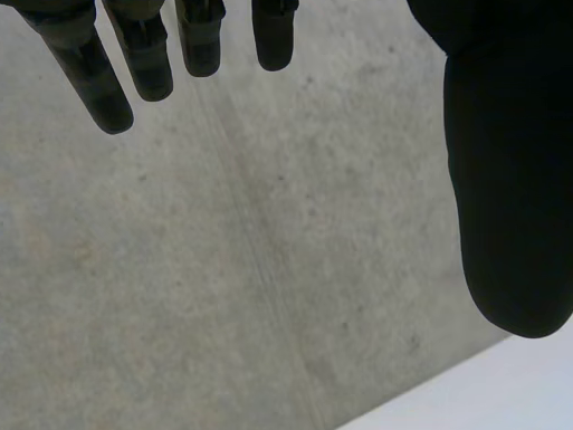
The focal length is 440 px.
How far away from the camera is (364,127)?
31.43 inches

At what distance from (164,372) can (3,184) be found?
35.3 centimetres

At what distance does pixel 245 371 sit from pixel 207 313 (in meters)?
0.11

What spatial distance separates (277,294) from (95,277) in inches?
10.94

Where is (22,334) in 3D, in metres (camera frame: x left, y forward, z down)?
(0.366, 0.600, 0.166)

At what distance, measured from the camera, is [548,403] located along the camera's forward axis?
0.57m

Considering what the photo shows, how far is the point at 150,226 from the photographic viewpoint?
0.67 metres

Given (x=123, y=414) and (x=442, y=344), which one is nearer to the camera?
(x=123, y=414)

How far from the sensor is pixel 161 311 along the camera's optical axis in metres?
0.66

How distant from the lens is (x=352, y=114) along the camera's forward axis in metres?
0.80

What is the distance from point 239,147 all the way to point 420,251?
1.233ft

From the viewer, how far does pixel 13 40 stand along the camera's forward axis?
0.65 m

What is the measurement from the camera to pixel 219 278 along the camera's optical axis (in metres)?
0.69

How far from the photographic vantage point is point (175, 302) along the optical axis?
0.67m

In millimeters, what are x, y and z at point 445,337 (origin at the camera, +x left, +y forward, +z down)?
(-293, 794, 227)

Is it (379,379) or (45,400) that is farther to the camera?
(379,379)

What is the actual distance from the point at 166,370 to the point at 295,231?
29.6 cm

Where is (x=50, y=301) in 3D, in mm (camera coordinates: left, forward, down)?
(335, 616, 122)

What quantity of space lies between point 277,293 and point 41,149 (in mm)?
413

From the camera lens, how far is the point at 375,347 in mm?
752
